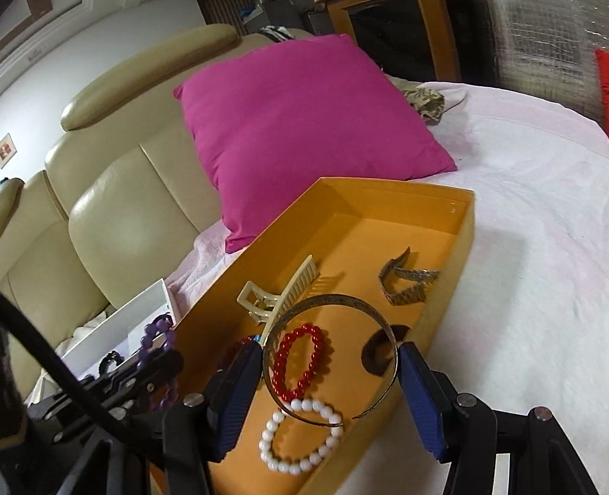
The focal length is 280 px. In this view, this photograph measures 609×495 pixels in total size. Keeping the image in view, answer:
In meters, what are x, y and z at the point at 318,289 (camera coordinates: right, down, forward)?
(0.015, 0.044, 0.287)

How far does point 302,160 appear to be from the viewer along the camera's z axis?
1.186ft

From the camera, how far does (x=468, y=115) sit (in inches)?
16.77

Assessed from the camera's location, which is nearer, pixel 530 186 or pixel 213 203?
pixel 530 186

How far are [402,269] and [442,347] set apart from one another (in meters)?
0.087

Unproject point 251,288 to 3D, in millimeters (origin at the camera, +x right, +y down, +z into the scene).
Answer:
(-52, 39, 265)

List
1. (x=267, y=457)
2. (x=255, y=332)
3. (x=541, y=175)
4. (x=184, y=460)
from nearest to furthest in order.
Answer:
1. (x=184, y=460)
2. (x=267, y=457)
3. (x=255, y=332)
4. (x=541, y=175)

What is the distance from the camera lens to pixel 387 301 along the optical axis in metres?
0.244

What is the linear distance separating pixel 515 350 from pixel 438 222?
159 millimetres

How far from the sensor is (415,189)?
0.270m

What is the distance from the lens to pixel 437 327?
201 millimetres

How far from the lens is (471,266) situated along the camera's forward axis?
0.774 feet

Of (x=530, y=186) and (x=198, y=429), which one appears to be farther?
(x=530, y=186)

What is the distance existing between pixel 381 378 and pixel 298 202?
0.724 ft

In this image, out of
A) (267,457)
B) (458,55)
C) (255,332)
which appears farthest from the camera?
(458,55)

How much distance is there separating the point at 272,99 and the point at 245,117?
0.155ft

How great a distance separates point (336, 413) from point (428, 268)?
160 millimetres

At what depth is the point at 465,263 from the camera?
0.241m

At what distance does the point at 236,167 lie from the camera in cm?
36.7

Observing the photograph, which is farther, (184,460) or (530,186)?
(530,186)

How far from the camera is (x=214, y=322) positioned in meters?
0.278

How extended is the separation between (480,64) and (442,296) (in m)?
0.923

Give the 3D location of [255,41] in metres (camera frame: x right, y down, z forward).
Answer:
(-0.156, -0.609, 0.645)
